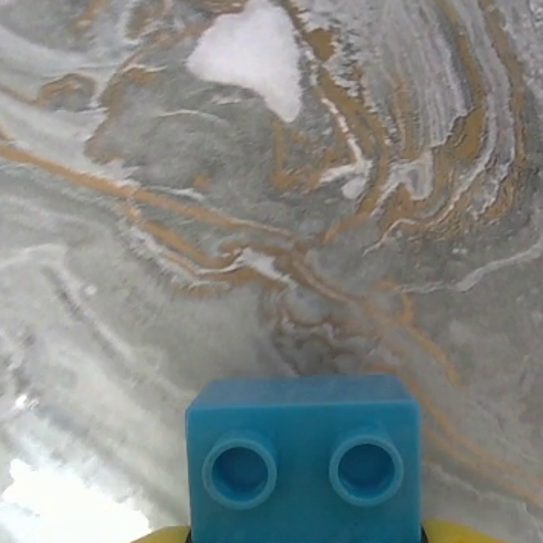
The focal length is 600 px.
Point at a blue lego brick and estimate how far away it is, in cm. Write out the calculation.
Location: (303, 464)
Edge pixels: (191, 541), (420, 535)
Size in pixels = sqrt((420 - 191)**2 + (541 - 535)**2) = 229 px
Real size ~ 3.2 cm
Distance = focal length * real size / size in pixels = 600 * 3.2 / 229 = 8.4 cm
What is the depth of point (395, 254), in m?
0.11
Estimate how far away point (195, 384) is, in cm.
11.3
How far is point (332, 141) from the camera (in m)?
0.11
